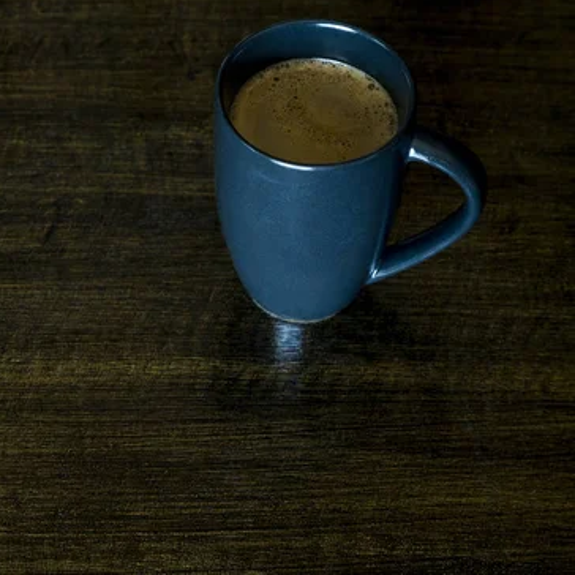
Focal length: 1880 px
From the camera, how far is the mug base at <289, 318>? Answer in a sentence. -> The camera is separated from the mug base at <289, 318> by 0.887 m.
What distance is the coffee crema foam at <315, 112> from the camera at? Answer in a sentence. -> The z-distance from the camera to the coffee crema foam at <315, 112> is 0.839 m.
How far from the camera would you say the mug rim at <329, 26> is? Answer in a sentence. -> The mug rim at <329, 26> sits 0.837 m from the camera.
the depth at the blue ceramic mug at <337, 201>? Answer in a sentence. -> From where the picture was taken, the blue ceramic mug at <337, 201> is about 0.794 m away.
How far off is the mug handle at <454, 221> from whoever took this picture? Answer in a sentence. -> The mug handle at <454, 221> sits 0.829 m from the camera.
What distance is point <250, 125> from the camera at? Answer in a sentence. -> From the viewpoint of this photo, point <250, 125> is 0.838 m away.
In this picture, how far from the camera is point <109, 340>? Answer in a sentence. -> As far as I can tell, point <109, 340> is 0.883 m from the camera.
